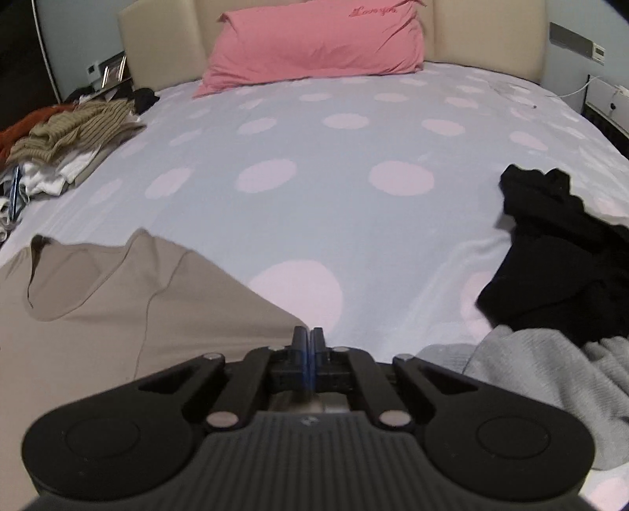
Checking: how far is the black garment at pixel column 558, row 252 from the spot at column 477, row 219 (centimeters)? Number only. 10.0
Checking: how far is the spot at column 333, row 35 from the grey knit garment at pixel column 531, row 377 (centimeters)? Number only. 90.6
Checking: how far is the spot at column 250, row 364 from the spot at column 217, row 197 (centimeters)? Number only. 25.7
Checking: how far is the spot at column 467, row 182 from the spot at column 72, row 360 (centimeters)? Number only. 41.0
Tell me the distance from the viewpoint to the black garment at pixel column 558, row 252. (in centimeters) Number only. 13.4
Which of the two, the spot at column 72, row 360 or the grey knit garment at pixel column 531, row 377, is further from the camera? spot at column 72, row 360
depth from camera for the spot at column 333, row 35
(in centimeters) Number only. 65.9
